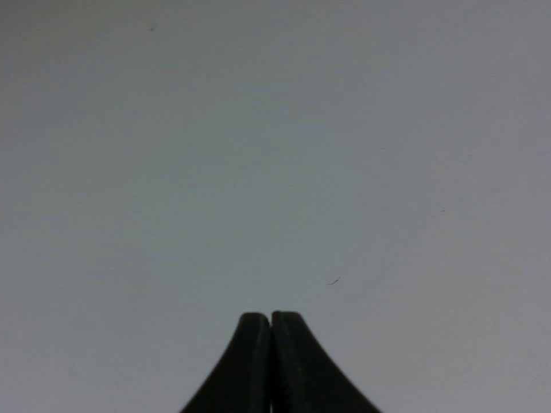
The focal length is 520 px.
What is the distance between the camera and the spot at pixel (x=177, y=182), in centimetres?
33.0cm
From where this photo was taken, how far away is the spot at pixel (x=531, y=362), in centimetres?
29.5cm
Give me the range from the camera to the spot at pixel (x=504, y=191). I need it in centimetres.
31.3cm
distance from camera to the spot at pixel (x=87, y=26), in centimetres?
36.1cm
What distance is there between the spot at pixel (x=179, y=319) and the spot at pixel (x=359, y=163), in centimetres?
14.5cm
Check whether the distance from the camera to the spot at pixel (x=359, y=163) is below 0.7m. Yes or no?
yes
